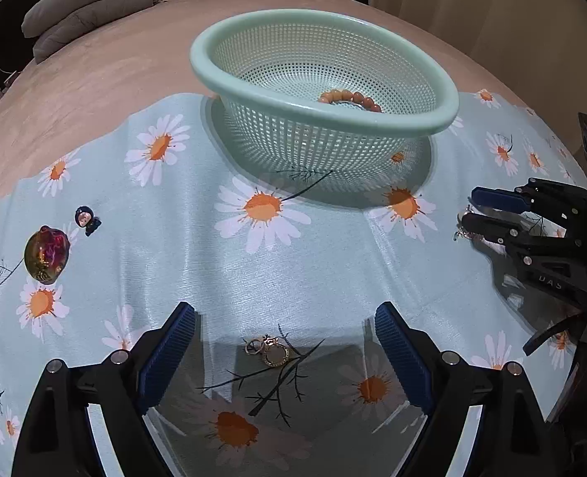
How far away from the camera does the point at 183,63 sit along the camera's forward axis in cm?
25.2

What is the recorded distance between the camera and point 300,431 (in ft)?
0.340

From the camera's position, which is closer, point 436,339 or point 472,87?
point 436,339

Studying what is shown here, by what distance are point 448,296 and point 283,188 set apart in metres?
0.135

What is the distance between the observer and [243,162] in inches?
7.07

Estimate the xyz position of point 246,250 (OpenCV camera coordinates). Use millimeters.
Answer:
(-28, 7, 149)

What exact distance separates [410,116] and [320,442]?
0.176 meters

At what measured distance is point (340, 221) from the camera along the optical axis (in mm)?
166

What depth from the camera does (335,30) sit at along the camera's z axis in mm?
204

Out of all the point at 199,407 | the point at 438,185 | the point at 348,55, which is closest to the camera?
the point at 199,407

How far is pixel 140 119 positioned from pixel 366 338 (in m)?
0.238

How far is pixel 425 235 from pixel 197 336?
163 mm

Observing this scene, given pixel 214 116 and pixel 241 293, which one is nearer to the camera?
pixel 241 293

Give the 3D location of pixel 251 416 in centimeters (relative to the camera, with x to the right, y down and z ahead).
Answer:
(-2.0, 9.1, 10.6)

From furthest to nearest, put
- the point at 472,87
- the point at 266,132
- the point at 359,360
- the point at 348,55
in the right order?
the point at 472,87
the point at 348,55
the point at 266,132
the point at 359,360

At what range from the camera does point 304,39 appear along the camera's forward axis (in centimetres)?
21.4

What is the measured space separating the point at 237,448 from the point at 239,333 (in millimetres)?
65

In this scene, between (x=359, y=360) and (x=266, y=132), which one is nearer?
(x=359, y=360)

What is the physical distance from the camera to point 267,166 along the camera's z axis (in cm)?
18.0

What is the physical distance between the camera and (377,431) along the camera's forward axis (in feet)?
0.343

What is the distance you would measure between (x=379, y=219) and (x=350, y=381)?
0.351 ft

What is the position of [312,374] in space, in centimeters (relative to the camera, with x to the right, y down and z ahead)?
(1.0, 7.1, 12.1)

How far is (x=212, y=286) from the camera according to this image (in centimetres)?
13.5
